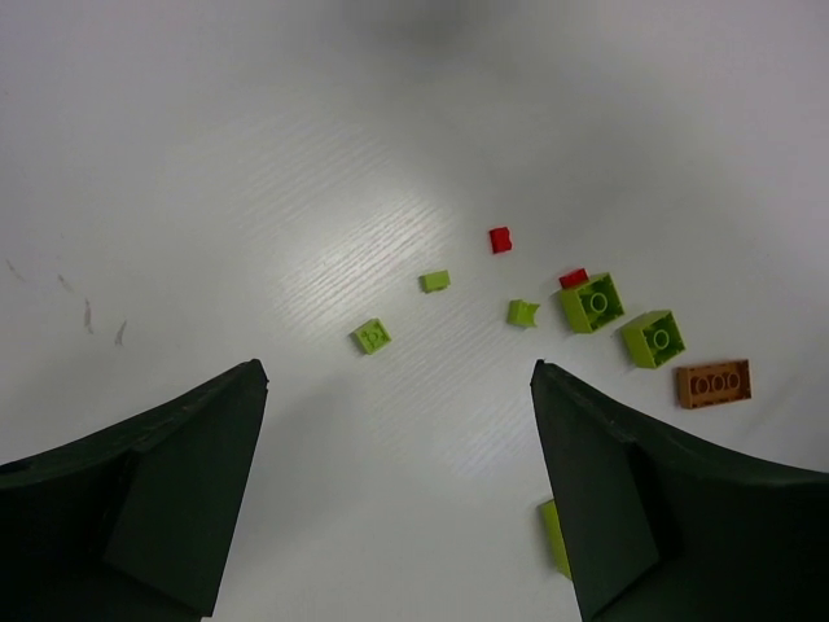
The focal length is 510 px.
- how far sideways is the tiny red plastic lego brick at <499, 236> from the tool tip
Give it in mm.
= 61 right
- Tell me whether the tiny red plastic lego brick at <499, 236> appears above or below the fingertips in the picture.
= Above.
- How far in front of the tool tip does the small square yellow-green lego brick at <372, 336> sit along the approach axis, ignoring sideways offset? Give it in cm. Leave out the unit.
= 10.0
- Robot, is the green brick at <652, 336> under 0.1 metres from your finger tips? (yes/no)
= No.
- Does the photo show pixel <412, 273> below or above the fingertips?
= Above.
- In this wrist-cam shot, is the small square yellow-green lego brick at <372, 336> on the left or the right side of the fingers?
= left
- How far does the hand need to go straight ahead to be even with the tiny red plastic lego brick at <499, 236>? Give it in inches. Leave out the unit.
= 6.7
